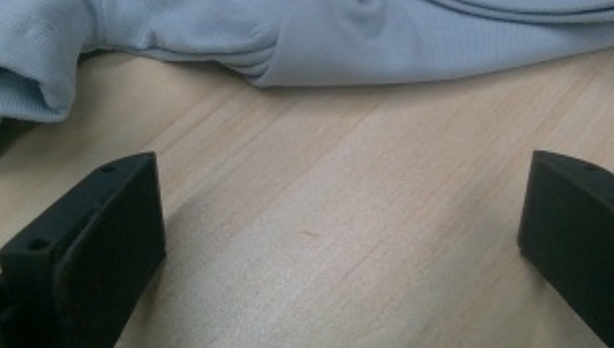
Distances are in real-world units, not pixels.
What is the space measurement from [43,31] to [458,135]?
10.5 cm

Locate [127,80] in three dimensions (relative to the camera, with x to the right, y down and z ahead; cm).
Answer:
(-5.3, -2.8, 12.7)

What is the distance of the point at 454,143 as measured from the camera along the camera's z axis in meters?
0.12

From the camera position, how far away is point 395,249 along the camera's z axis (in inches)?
4.00

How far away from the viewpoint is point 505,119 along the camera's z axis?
123 millimetres

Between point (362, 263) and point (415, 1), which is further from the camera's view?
point (415, 1)

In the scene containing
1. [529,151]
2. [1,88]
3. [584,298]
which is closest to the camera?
[584,298]

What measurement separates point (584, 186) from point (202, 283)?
0.07 m

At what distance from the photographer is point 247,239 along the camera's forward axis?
10.2 cm

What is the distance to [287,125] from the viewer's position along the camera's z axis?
0.12 meters

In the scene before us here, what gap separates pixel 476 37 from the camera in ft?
0.42

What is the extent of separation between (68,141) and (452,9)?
0.12m

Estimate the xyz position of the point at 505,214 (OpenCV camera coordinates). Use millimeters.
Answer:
(47, 10, 107)

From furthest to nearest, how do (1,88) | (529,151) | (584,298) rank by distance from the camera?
(529,151)
(1,88)
(584,298)

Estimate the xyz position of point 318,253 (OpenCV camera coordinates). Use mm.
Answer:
(2, 18, 101)

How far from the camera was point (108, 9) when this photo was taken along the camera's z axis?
122 millimetres

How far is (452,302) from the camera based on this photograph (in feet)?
0.31

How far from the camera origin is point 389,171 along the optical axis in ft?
0.37

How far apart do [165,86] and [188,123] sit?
1.6cm

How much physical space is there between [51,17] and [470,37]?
113 millimetres

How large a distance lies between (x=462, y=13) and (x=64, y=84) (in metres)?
0.11

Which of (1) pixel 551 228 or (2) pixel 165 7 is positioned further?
(2) pixel 165 7

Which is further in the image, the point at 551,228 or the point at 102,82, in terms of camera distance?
the point at 102,82
